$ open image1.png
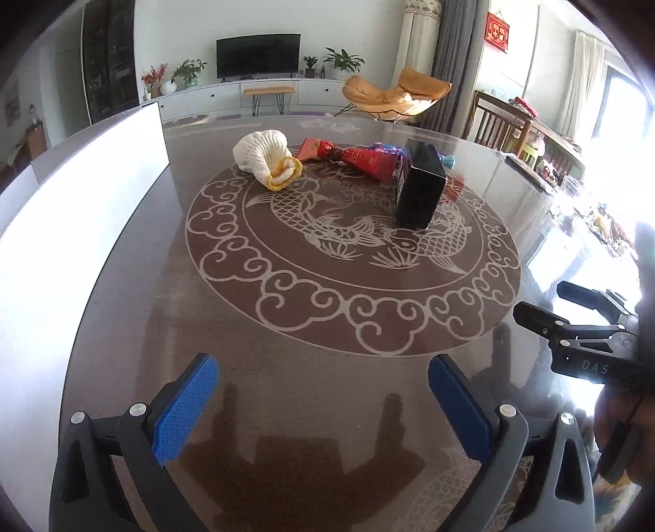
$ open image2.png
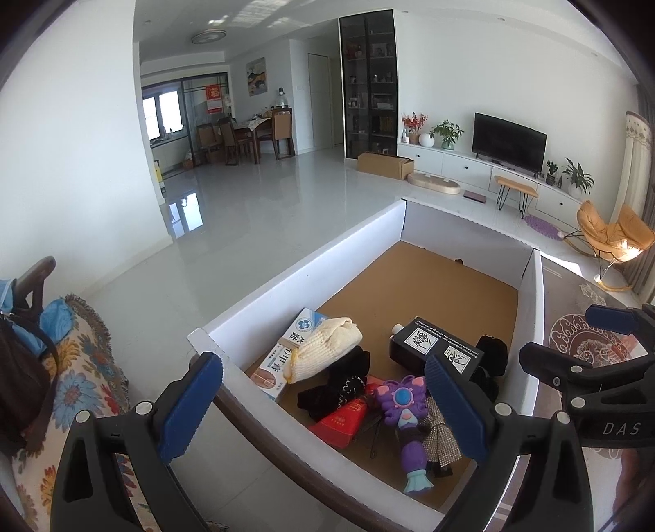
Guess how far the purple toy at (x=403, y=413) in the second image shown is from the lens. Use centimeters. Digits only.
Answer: 21.2
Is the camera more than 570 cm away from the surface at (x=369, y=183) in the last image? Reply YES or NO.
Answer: NO
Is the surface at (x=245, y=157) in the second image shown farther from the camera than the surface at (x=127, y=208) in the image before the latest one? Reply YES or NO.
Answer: YES
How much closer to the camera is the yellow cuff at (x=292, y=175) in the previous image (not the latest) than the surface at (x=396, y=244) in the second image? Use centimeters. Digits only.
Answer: 33.0
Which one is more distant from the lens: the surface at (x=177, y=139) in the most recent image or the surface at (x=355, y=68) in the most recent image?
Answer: surface at (x=177, y=139) in the most recent image
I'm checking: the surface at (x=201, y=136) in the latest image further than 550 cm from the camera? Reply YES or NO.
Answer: NO
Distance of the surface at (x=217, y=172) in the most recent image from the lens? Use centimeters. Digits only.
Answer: 366.9
